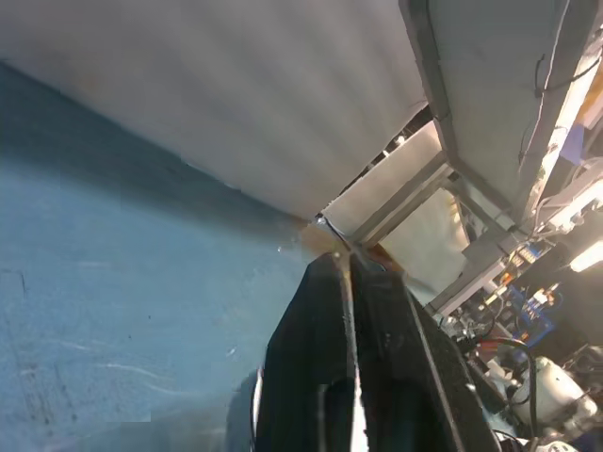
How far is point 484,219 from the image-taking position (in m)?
1.017

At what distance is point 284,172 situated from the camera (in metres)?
0.820

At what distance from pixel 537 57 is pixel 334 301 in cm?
45.9

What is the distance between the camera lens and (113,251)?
12.05 inches

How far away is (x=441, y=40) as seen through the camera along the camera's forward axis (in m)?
0.563

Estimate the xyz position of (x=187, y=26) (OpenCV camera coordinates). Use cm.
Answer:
(-14.9, -26.4, 47.6)

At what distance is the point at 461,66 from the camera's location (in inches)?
22.45

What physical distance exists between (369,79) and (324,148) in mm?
175

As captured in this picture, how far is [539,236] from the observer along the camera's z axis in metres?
0.972

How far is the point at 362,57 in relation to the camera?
0.665m

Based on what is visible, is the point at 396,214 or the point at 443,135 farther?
the point at 396,214

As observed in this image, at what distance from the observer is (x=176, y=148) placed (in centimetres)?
61.7

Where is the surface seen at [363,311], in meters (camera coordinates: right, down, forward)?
(0.012, 0.016, 0.073)

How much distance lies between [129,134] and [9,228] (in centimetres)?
32.8

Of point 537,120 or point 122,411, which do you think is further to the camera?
point 537,120

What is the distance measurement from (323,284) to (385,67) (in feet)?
2.388

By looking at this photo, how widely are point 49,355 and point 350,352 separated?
20.3 cm

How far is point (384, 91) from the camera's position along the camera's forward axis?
0.769m

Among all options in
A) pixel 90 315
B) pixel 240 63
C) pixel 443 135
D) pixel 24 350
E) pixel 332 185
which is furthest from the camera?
pixel 332 185

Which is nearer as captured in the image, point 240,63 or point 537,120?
point 537,120

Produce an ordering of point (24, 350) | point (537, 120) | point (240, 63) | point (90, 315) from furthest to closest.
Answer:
1. point (240, 63)
2. point (537, 120)
3. point (90, 315)
4. point (24, 350)

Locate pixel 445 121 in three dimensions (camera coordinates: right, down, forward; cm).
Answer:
(30.0, -22.9, 77.8)

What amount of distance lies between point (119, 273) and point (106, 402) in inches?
4.47
